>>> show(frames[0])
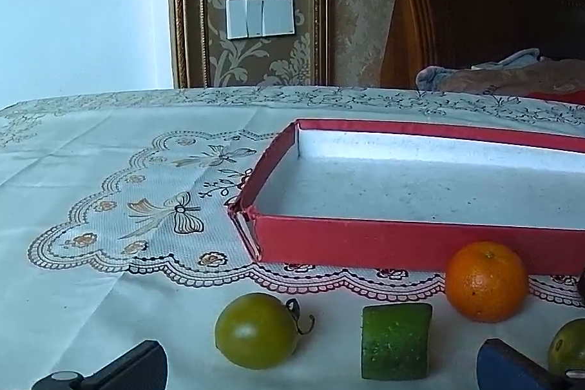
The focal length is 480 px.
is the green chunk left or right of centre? right
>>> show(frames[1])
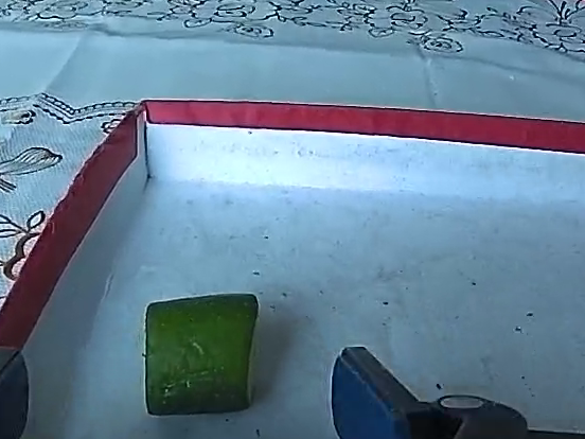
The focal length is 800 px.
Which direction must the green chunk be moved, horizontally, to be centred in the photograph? right
